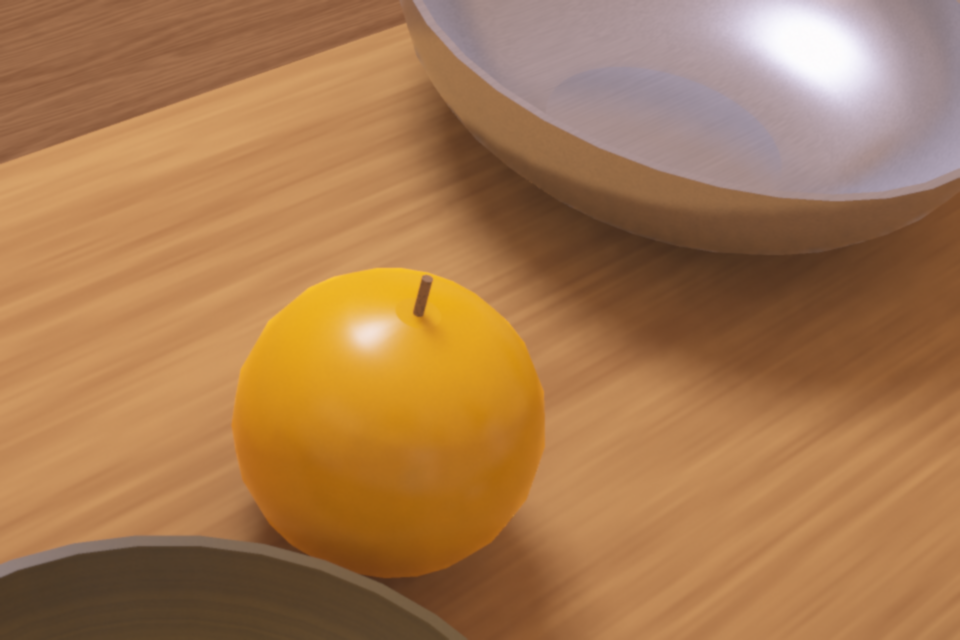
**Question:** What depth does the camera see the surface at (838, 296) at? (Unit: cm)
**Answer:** 58.5

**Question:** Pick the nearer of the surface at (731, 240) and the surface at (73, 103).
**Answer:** surface at (731, 240)

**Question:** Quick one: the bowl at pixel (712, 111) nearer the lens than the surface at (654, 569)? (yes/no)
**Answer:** no

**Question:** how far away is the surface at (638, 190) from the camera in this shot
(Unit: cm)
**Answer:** 52.5

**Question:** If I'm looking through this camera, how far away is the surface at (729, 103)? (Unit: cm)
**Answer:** 64.9

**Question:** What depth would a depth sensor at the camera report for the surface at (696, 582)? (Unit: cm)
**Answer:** 48.0

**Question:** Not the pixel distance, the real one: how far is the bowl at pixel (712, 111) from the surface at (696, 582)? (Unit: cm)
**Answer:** 21.2

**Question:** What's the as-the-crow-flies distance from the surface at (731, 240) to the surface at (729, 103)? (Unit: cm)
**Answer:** 12.2

